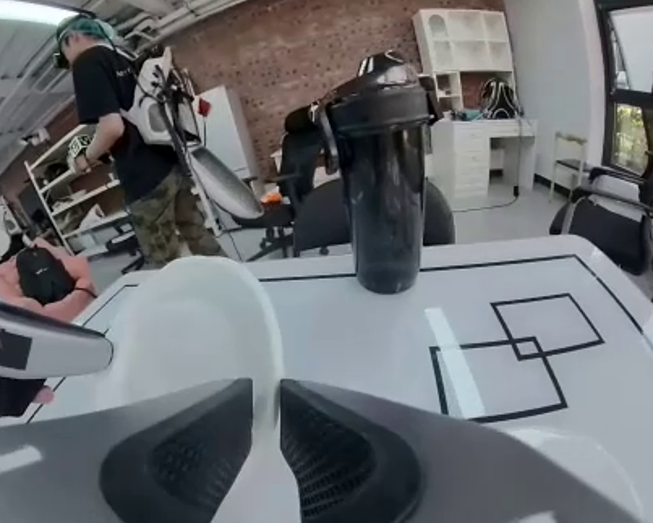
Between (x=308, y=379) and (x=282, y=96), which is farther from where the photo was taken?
(x=282, y=96)

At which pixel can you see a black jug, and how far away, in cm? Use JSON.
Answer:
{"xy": [383, 175], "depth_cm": 19.5}

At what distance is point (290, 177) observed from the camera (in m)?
1.43

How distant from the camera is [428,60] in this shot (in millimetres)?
2084

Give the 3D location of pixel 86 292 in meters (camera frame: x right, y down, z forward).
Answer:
(-1.699, 0.239, 1.232)

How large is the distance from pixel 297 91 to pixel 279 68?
0.32 meters

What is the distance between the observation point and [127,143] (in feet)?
2.17

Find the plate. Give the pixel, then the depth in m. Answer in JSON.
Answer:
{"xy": [188, 324], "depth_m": 0.129}

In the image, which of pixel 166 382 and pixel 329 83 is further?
pixel 329 83

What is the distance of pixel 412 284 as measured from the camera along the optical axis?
0.26 m

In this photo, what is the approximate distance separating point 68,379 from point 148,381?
0.22 metres

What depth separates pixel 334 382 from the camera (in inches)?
7.30

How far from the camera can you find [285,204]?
172.2cm

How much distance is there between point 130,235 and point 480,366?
2659mm

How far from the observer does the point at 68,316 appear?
3.470ft

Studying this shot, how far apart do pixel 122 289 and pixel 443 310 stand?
0.50 m

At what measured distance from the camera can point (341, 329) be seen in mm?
232

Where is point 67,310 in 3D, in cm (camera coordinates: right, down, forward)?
(-170.1, 34.9, 105.6)

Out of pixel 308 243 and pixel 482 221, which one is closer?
pixel 308 243
